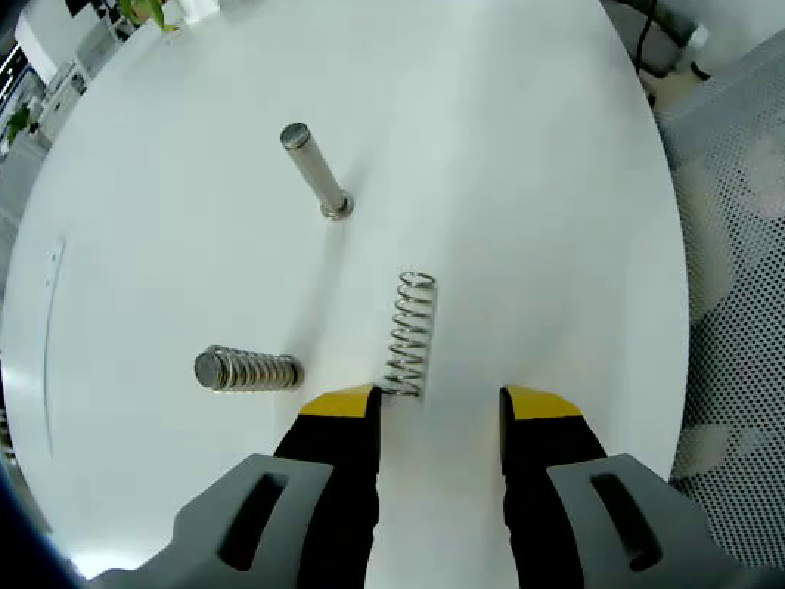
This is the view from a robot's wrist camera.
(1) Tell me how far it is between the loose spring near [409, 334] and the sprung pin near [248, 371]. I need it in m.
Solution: 0.069 m
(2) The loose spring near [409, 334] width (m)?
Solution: 0.017 m
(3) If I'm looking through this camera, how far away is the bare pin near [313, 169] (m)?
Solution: 0.116 m
